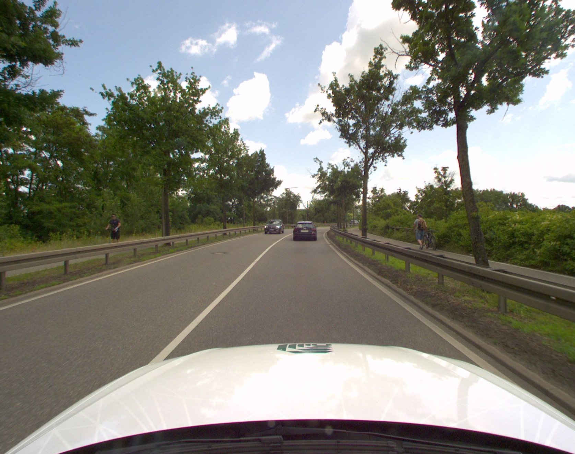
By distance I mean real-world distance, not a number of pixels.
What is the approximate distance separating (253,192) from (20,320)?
38.3 m

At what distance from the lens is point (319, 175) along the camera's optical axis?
3915 centimetres

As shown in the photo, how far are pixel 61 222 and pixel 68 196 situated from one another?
1016cm

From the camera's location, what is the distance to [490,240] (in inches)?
451

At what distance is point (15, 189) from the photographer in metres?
25.9

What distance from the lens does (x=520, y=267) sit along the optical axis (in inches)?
358

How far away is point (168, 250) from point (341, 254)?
842cm

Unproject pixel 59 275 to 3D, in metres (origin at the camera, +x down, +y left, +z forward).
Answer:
(1.32, 6.35, 9.59)

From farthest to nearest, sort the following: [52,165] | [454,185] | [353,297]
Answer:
[52,165] > [454,185] > [353,297]

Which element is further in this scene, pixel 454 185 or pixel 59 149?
pixel 59 149

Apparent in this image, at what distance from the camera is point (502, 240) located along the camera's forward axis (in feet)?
34.1

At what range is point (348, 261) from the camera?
40.9 ft

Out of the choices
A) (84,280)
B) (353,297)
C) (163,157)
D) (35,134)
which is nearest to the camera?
(353,297)

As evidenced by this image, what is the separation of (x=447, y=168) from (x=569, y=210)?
14496 mm

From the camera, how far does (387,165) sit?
61.0ft

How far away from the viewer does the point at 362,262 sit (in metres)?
11.2

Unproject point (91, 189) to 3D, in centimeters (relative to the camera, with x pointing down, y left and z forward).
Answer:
(-368, 1902, 3303)

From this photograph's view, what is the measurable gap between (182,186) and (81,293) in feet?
38.6

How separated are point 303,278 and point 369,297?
8.24 feet

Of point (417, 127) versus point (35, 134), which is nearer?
point (417, 127)

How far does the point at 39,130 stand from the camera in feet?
25.0

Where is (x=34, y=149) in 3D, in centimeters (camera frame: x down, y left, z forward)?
(-595, 1958, 2643)

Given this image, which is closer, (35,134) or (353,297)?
(353,297)
